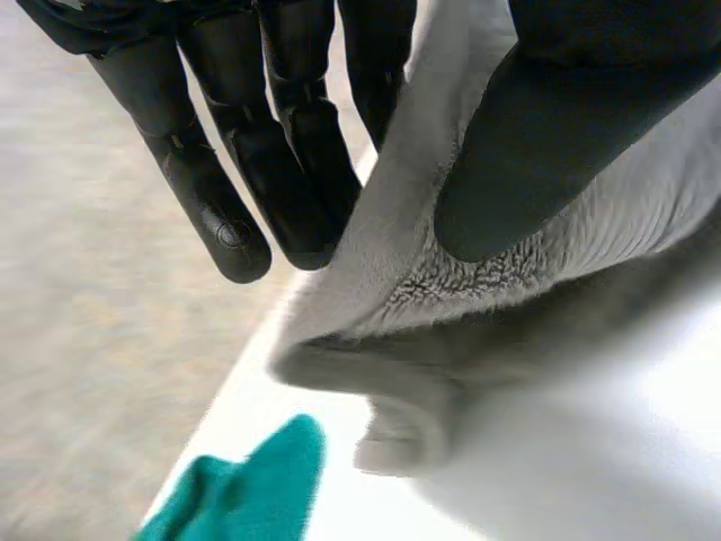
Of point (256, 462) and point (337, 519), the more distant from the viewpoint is point (256, 462).
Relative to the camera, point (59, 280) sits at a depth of 581 millimetres.
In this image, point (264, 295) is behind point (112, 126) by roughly 118 millimetres.
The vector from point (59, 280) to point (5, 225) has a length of 89 millimetres.
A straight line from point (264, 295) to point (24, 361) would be 326 millimetres long.
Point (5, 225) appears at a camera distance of 553 millimetres.
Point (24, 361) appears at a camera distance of 574 millimetres.
